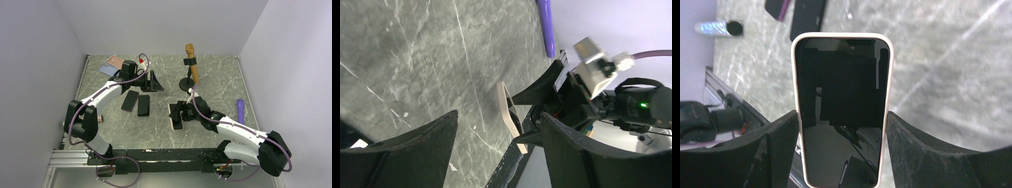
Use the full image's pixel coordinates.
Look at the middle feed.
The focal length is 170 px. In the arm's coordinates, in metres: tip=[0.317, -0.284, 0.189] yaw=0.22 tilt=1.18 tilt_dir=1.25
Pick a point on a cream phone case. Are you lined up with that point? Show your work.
Cream phone case: pixel (507, 118)
Going straight down, the gripper lands at: (413, 107)
Offset right in the picture ≈ 0.070 m
Offset up in the picture ≈ -0.012 m
Picture right, in the arm's axes = (cos(yaw), sin(yaw)) = (cos(0.22), sin(0.22)) = (0.976, 0.218)
Picture up, in the arm's axes = (-sin(yaw), cos(yaw)) = (-0.218, 0.976)
Move = offset right × picture right + offset up × picture up = 0.070 × (0.976, 0.218) + (-0.012) × (-0.218, 0.976) = (0.071, 0.004) m
Target = tip + move = (0.317, -0.284) + (0.071, 0.004) = (0.388, -0.280) m
Length of the move = √(0.071² + 0.004²) = 0.071 m
Lined up (within 0.02 m)? 0.071 ≥ 0.02, so no
